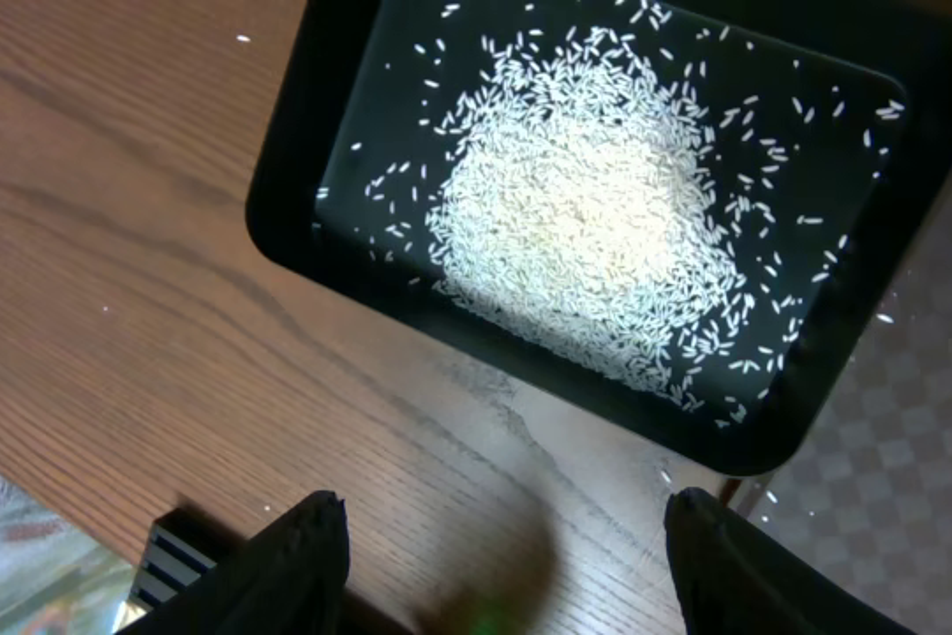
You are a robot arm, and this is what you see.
TCP correction for the black tray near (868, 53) (mm; positive means right and down): +150, -67
depth of the black tray (mm): 232
